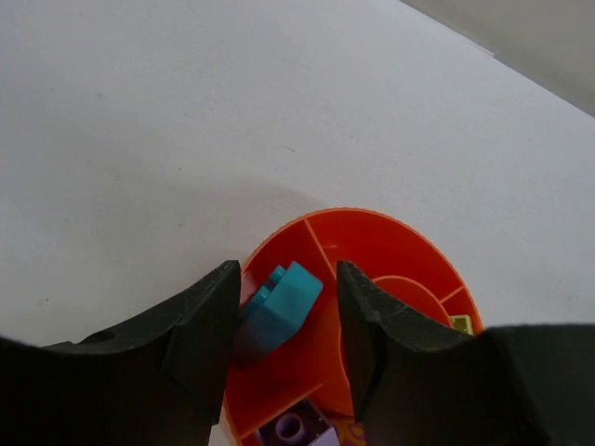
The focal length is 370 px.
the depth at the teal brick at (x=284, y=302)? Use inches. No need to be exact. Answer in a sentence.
The teal brick at (x=284, y=302) is at a depth of 6 in.
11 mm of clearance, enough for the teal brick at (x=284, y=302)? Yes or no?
no
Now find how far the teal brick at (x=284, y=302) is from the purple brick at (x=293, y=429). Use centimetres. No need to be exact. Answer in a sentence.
The distance of the purple brick at (x=293, y=429) from the teal brick at (x=284, y=302) is about 6 cm.
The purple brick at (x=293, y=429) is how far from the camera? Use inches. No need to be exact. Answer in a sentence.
The estimated depth of the purple brick at (x=293, y=429) from the camera is 6 in.
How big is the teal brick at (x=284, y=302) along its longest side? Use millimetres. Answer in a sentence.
Lengthwise, the teal brick at (x=284, y=302) comes in at around 51 mm.
